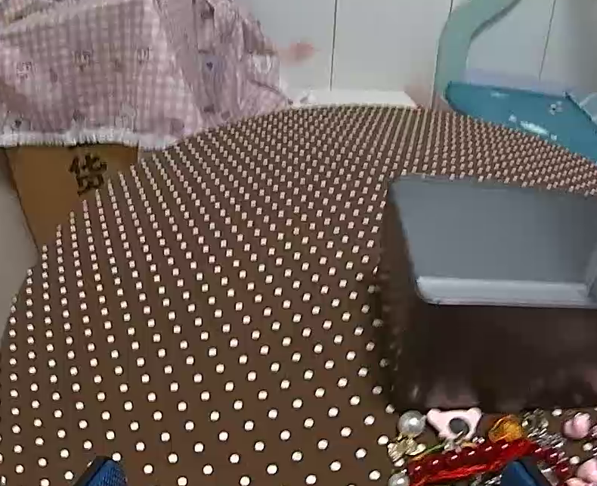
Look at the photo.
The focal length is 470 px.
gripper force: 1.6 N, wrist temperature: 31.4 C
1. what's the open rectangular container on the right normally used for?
holding or storing things
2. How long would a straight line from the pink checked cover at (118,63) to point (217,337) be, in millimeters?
814 mm
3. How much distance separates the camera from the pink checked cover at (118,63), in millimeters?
846 mm
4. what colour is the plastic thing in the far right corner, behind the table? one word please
blue
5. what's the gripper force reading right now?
1.6 N
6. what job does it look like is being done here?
it looks like beads and trinkets are being sorted or put away in a box.
